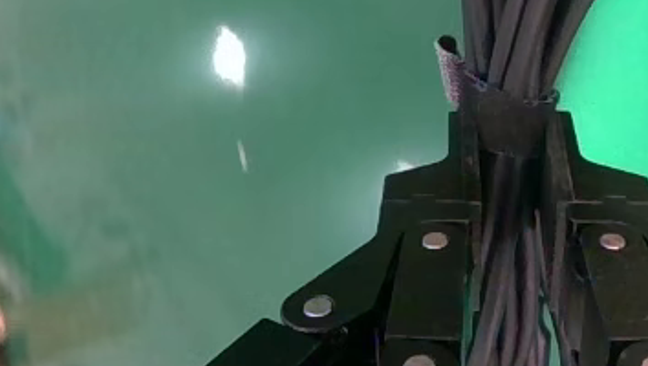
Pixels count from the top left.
Is point [573, 86] farther from the camera than point [632, 295], or is it the other way around? point [573, 86]
What's the camera depth reading for point [306, 341]? Round it. Say it as you would aloud. ten centimetres
Compared to point [436, 324], how much farther from the lens is point [460, 196]? Round it. Say it as you would aloud. three centimetres
What's the distance to point [423, 205] from the camera position? Round it. Say it as you would aloud. thirteen centimetres
Depth reading at point [507, 235]? Round it. Say it as you would aloud. sixteen centimetres
